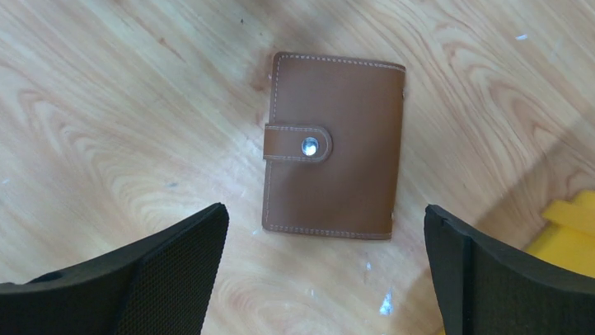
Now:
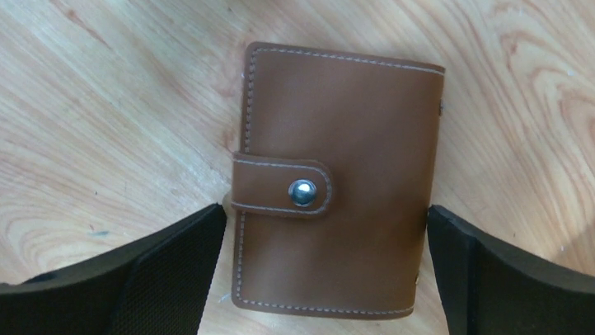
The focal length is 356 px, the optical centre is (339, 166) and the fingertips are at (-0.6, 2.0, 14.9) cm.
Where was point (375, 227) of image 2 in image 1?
[359, 170]
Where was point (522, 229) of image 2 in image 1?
[470, 182]
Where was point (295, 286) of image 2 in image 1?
[307, 214]
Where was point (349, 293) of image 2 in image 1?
[345, 220]
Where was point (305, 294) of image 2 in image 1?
[314, 220]
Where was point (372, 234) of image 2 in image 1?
[357, 175]
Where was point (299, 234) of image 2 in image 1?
[307, 174]
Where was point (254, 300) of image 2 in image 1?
[277, 224]
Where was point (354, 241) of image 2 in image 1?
[345, 180]
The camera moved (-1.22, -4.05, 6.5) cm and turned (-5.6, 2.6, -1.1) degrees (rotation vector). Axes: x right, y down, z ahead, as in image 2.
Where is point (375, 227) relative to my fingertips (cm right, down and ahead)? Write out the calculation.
In image 1: (359, 170)
Lens distortion: small
Without the rotation = (359, 170) rotated by (5.6, -2.6, 1.1) degrees = (343, 135)
Parallax in y = 135 - 227 = -92 px
Pixels from centre = 135 - 166 = -31 px
Depth = (focal length · move down - pixels from centre · move ahead) / parallax = (356 · (-4.05) - (-31) · 6.5) / (-92) = (-1441.8 - (-201.5)) / (-92) = -1240.3 / (-92) = 13.5 cm
Right of the camera = (x - centre x) · depth / focal length = (375 - 339) · 13.5 / 356 = 1.4 cm
Down from the camera = (y - centre y) · depth / focal length = (227 - 166) · 13.5 / 356 = 2.3 cm
From the fingertips = (right, down, depth) - fingertips = (1.4, 2.3, 13.5) - (-0.6, 2.0, 14.9) = (2.0, 0.3, -1.4) cm
Between the fingers? yes
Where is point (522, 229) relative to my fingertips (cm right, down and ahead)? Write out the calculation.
In image 1: (470, 182)
Lens distortion: small
Without the rotation = (470, 182) rotated by (5.6, -2.6, 1.1) degrees = (452, 150)
Parallax in y = 150 - 229 = -79 px
Pixels from centre = 150 - 166 = -16 px
Depth = (focal length · move down - pixels from centre · move ahead) / parallax = (356 · (-4.05) - (-16) · 6.5) / (-79) = (-1441.8 - (-104)) / (-79) = -1337.8 / (-79) = 16.9 cm
Right of the camera = (x - centre x) · depth / focal length = (522 - 339) · 16.9 / 356 = 8.7 cm
Down from the camera = (y - centre y) · depth / focal length = (229 - 166) · 16.9 / 356 = 3.0 cm
From the fingertips = (right, down, depth) - fingertips = (8.7, 3.0, 16.9) - (-0.6, 2.0, 14.9) = (9.3, 1.0, 2.0) cm
Between the fingers? no
